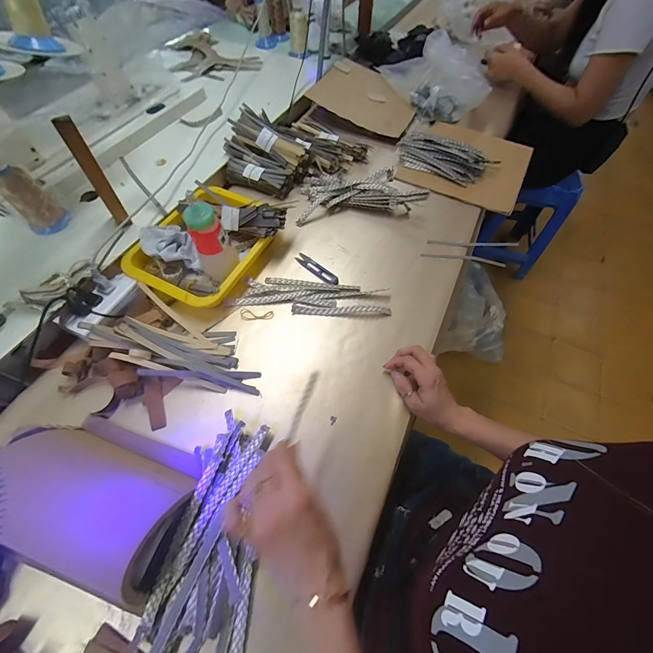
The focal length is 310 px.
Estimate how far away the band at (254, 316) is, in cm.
53.2
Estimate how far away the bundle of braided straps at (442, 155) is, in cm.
72.9
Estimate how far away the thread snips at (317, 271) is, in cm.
58.4
